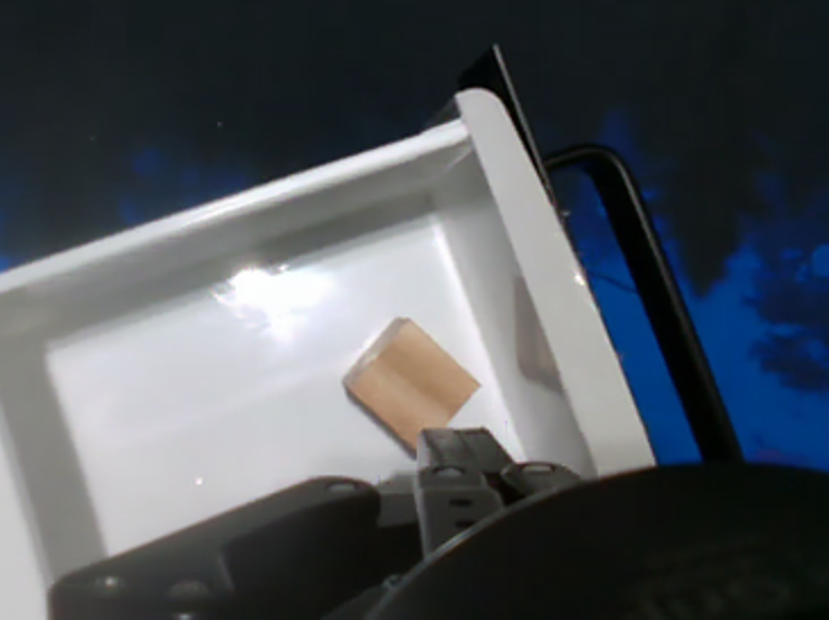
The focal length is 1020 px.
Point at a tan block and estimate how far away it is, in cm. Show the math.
Location: (408, 381)
Opposite edges: (374, 420), (441, 349)
Size in pixels = √((441 - 374)² + (420 - 349)²) = 98 px
Real size ≈ 3.0 cm
Distance = focal length · real size / size in pixels = 1020 · 3.0 / 98 = 31.2 cm
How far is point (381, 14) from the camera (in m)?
0.459
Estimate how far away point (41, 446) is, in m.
0.321
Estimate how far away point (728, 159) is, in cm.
45.3
